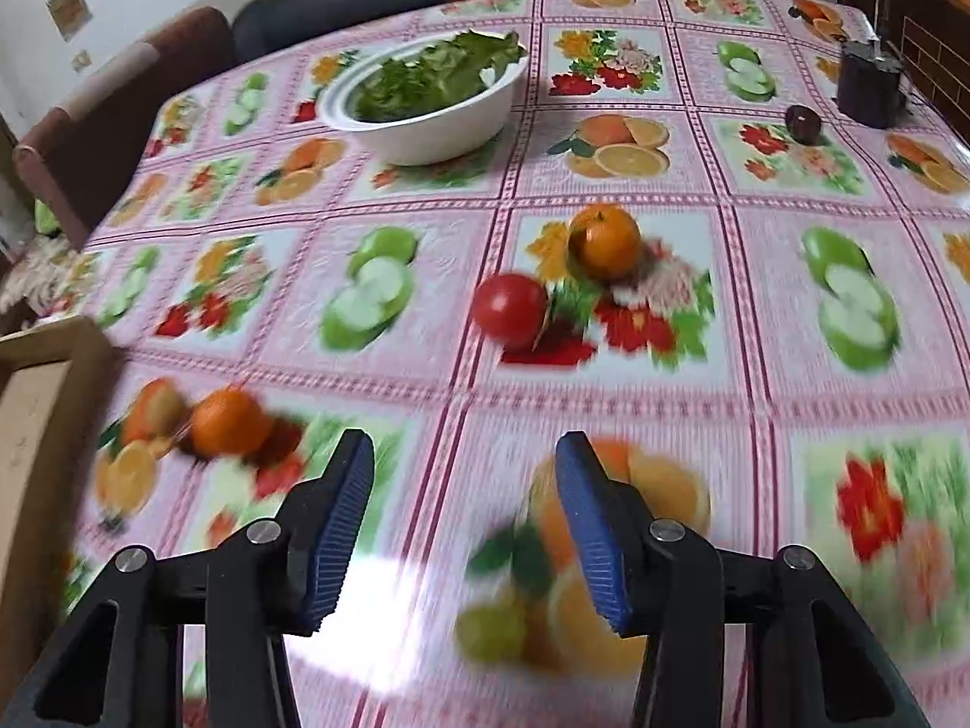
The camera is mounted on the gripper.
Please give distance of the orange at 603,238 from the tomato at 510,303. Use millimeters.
50mm
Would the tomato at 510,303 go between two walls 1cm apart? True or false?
False
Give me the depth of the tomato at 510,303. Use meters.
0.186m
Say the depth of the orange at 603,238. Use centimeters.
19.2cm
